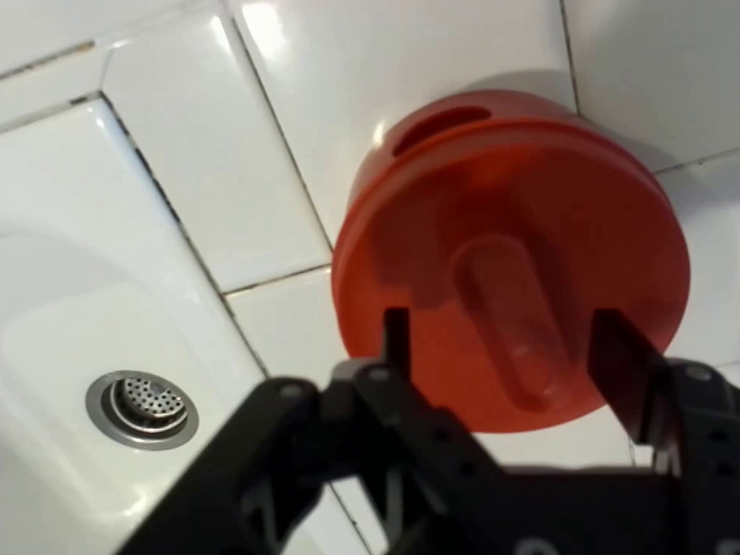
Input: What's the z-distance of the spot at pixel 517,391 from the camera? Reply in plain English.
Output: The range from the camera to the spot at pixel 517,391 is 19.0 cm.
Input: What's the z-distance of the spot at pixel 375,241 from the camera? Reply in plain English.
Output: The range from the camera to the spot at pixel 375,241 is 17.4 cm.
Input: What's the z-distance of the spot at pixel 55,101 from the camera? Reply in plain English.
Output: The range from the camera to the spot at pixel 55,101 is 22.0 cm.
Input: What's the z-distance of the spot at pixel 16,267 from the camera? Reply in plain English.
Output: The range from the camera to the spot at pixel 16,267 is 50.0 cm.
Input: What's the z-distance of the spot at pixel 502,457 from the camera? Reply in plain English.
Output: The range from the camera to the spot at pixel 502,457 is 31.6 cm.
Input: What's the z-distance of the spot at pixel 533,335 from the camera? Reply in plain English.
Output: The range from the camera to the spot at pixel 533,335 is 17.6 cm.
